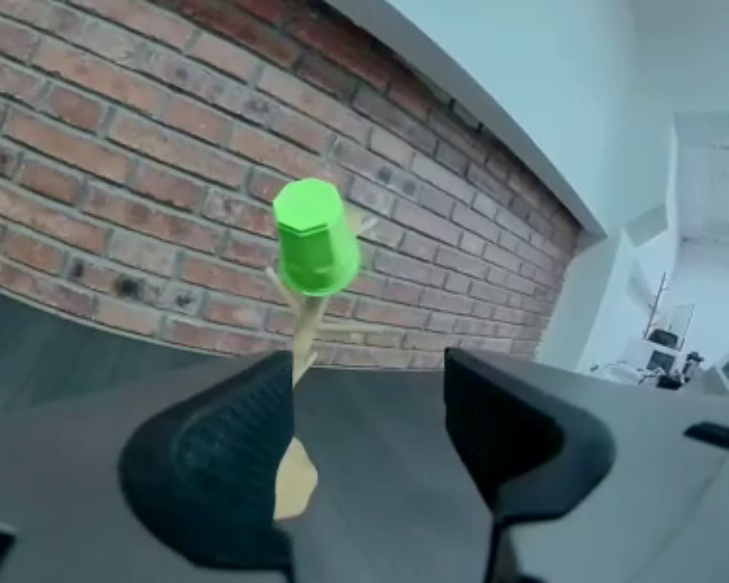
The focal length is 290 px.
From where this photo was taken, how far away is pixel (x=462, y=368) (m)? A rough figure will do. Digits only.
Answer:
0.09
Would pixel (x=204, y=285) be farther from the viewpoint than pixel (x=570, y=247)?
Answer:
Nope
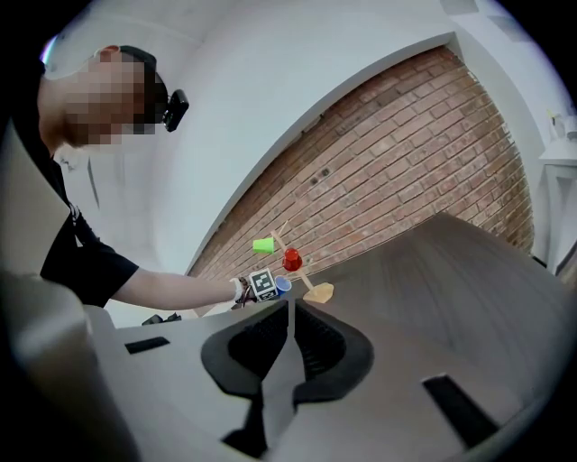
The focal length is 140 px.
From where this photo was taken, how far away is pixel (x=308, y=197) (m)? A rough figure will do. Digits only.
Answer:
0.71
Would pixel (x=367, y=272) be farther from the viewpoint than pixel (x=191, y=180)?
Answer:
Nope
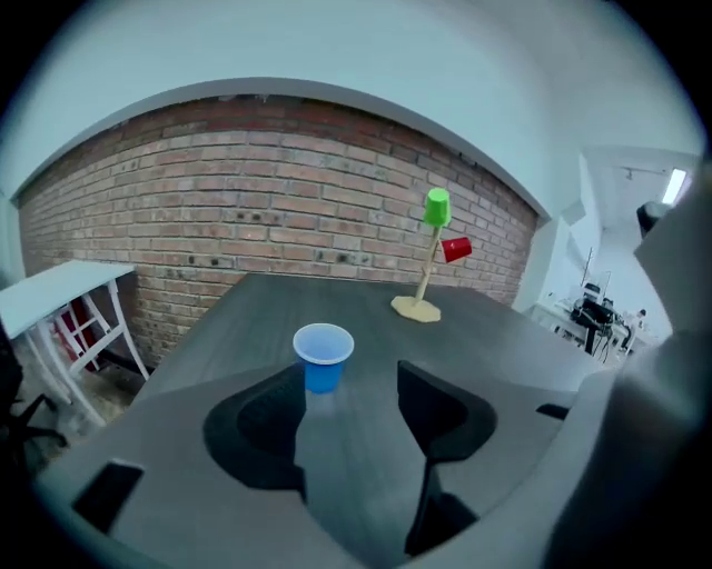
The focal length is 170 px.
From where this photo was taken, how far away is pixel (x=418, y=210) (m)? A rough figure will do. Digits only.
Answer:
0.69
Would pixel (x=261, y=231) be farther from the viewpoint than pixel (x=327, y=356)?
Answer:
Yep
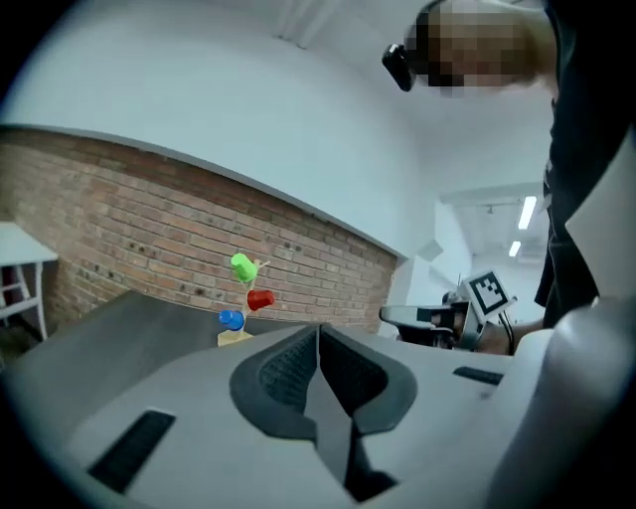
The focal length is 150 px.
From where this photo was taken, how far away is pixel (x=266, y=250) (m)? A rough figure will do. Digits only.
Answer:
0.81
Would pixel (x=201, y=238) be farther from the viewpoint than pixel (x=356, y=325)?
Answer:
Nope
